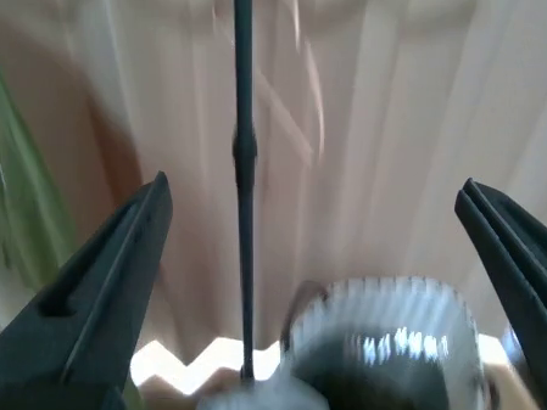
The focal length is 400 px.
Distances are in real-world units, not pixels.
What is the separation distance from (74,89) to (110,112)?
62mm

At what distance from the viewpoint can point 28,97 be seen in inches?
25.18

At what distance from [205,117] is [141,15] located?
19.1 centimetres

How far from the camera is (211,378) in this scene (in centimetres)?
106.8

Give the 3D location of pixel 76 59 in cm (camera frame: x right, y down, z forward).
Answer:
(-30.1, -22.4, 61.5)

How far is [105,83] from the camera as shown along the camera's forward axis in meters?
0.649

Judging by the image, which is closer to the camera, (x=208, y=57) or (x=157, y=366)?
(x=208, y=57)

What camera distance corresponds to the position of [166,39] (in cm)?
62.5

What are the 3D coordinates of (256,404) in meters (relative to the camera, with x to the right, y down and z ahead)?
(-0.024, 0.293, 0.576)

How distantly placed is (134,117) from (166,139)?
66 millimetres

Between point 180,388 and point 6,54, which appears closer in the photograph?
point 6,54

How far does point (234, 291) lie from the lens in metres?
1.023

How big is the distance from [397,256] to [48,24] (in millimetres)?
820

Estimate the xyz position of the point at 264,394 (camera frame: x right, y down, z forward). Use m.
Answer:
(-0.012, 0.290, 0.598)

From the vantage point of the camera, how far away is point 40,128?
67.5cm

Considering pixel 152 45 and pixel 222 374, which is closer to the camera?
pixel 152 45

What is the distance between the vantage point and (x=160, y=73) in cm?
65.8

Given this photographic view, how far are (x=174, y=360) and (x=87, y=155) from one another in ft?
2.128

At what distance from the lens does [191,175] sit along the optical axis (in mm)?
780

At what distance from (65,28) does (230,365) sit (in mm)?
893

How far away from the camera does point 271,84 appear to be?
0.691 m
